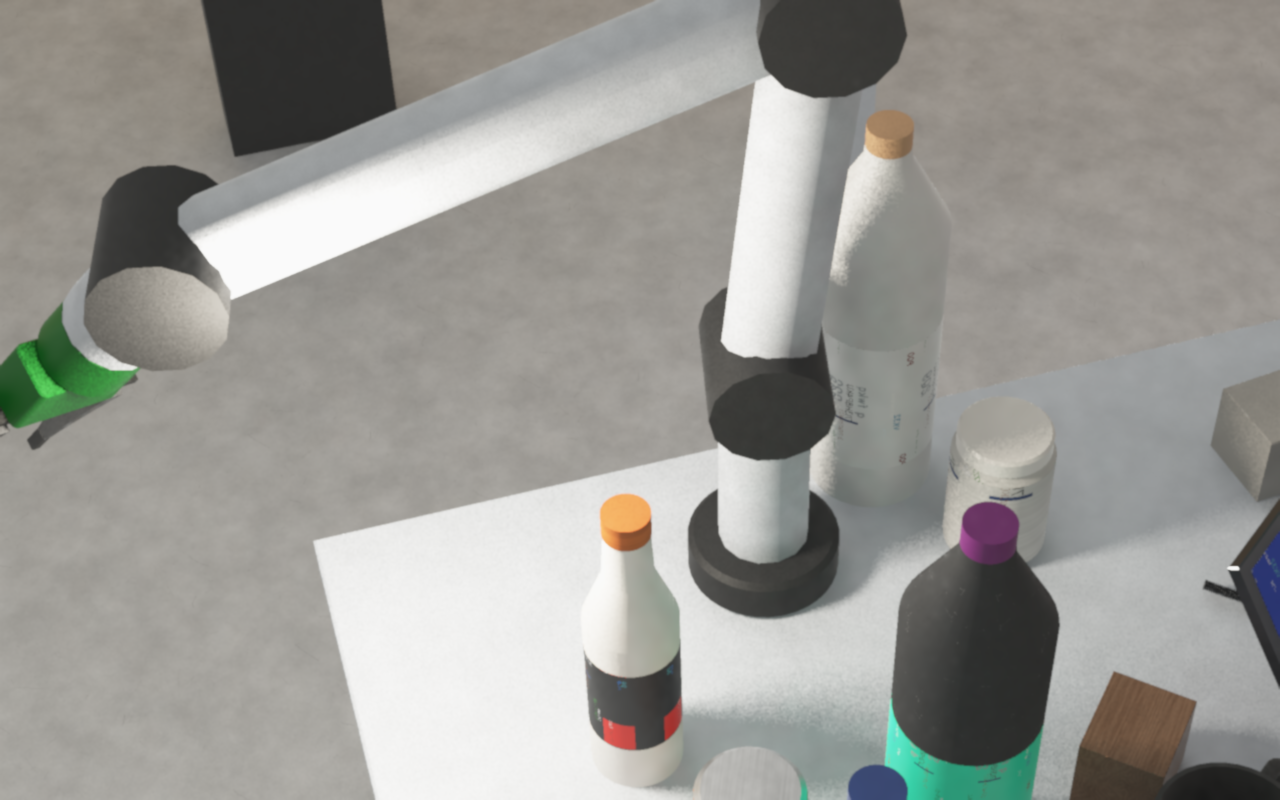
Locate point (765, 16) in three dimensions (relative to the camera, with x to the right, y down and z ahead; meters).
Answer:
(0.066, -0.202, 1.184)

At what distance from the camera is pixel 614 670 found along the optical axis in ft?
4.44

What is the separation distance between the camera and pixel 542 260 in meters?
3.05

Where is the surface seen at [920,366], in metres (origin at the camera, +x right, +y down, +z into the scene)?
(0.189, -0.023, 1.512)

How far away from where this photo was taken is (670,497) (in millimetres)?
1612

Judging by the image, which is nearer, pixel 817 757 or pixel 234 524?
pixel 817 757

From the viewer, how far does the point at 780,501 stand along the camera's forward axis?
1.48 meters

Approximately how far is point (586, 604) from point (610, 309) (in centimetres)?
164.2

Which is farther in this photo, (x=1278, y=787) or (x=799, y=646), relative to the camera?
(x=799, y=646)

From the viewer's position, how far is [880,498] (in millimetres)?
1594

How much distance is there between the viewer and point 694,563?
153.5 cm

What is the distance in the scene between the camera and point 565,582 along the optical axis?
1.56 metres

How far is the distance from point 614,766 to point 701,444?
1388 mm

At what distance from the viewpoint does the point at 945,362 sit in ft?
9.48

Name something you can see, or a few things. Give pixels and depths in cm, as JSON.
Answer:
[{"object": "block", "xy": [1132, 742], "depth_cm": 137.8}]

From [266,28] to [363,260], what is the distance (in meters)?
0.35

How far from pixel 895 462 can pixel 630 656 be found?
1.027ft

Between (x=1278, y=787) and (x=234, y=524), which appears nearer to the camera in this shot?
(x=1278, y=787)
